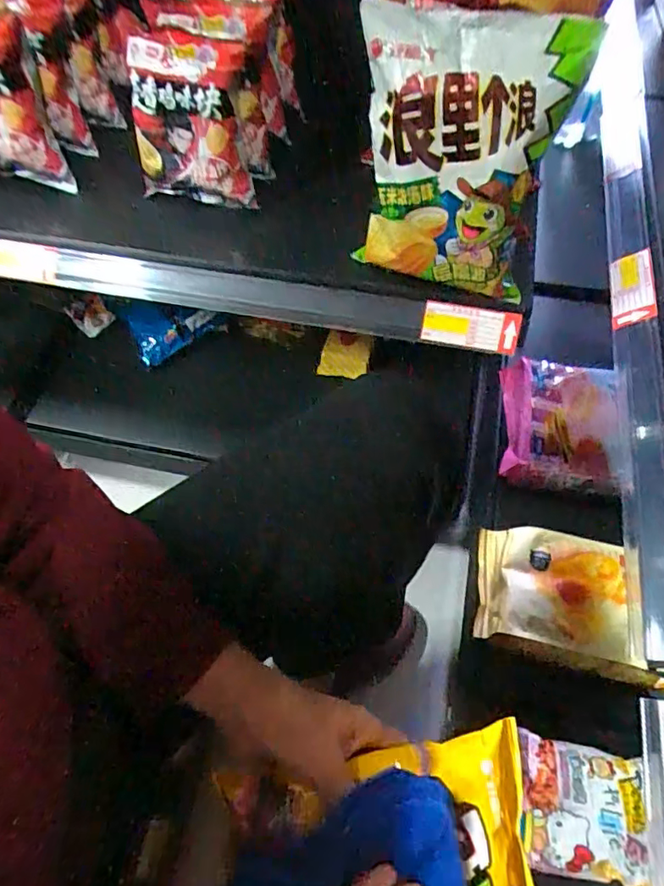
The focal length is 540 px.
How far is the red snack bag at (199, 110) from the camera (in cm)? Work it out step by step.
Endpoints: (157, 35), (176, 195)
Actual size ≈ 16.5 cm
Size in the image = √((176 − 157)² + (195 − 35)²) = 161 px
Distance from the camera = focal length × actual size / size in the image = 540 × 16.5 / 161 = 55.3 cm
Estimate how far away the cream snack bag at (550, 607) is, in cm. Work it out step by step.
Endpoints: (473, 632), (647, 666)
Actual size ≈ 21.3 cm
Size in the image = √((647 − 473)² + (666 − 632)²) = 177 px
Distance from the camera = focal length × actual size / size in the image = 540 × 21.3 / 177 = 65.0 cm
